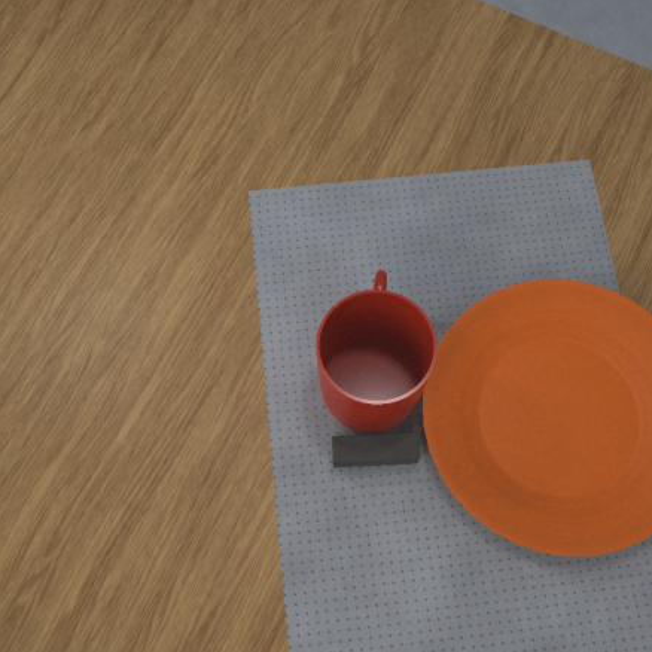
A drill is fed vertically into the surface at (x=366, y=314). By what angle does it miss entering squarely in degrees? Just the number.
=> 89
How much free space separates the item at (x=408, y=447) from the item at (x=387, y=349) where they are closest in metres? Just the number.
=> 0.006
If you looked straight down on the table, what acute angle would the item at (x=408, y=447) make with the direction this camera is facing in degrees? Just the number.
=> 89
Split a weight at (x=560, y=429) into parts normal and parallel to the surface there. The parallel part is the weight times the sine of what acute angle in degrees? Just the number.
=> 0
